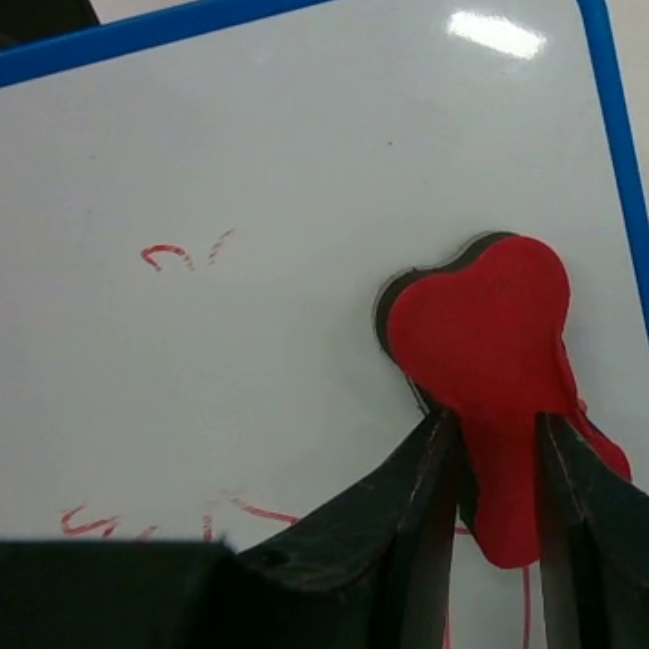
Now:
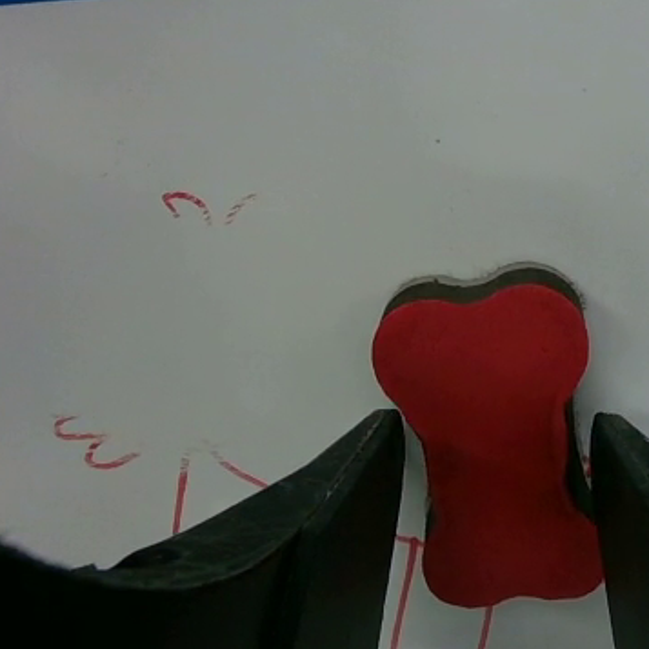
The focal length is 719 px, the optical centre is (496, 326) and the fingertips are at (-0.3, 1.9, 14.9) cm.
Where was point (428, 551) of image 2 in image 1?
[477, 522]
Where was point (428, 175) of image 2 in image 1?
[390, 176]
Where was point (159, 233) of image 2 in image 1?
[141, 292]
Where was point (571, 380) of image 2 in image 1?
[561, 318]
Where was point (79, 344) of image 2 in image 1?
[75, 427]
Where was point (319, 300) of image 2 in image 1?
[310, 318]
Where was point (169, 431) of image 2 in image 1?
[183, 493]
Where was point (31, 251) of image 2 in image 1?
[11, 344]
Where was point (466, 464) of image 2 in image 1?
[491, 424]
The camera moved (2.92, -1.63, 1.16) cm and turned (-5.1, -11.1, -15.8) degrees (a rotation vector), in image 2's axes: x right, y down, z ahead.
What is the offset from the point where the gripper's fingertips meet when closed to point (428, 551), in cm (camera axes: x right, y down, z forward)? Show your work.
Same point in image 1: (477, 522)
Lens distortion: small
Without the rotation = (477, 522) rotated by (5.1, 11.1, 15.8) degrees = (571, 463)
Disparity in x = 571 - 428 = 143 px
Pixels from centre = 571 - 496 = 75 px
Depth = (focal length × move right - pixels from centre × move ahead) / disparity = (719 × 2.92 - 75 × 1.16) / 143 = (2099.48 - 87) / 143 = 2012.48 / 143 = 14.1 cm
Right of the camera = (x - centre x) × depth / focal length = (428 - 496) × 14.1 / 719 = -1.3 cm
Down from the camera = (y - centre y) × depth / focal length = (551 - 326) × 14.1 / 719 = 4.4 cm
From the fingertips = (right, down, depth) - fingertips = (-1.3, 4.4, 14.1) - (-0.3, 1.9, 14.9) = (-1.0, 2.5, -0.8) cm
Between the fingers? maybe
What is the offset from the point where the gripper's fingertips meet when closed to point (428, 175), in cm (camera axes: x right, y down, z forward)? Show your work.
Same point in image 1: (390, 176)
Lens distortion: small
Without the rotation = (390, 176) rotated by (5.1, 11.1, 15.8) degrees = (582, 105)
Disparity in x = 582 - 428 = 154 px
Pixels from centre = 582 - 496 = 86 px
Depth = (focal length × move right - pixels from centre × move ahead) / disparity = (719 × 2.92 - 86 × 1.16) / 154 = (2099.48 - 99.76) / 154 = 1999.72 / 154 = 13.0 cm
Right of the camera = (x - centre x) × depth / focal length = (428 - 496) × 13.0 / 719 = -1.2 cm
Down from the camera = (y - centre y) × depth / focal length = (175 - 326) × 13.0 / 719 = -2.7 cm
From the fingertips = (right, down, depth) - fingertips = (-1.2, -2.7, 13.0) - (-0.3, 1.9, 14.9) = (-0.9, -4.6, -1.9) cm
Between the fingers? no
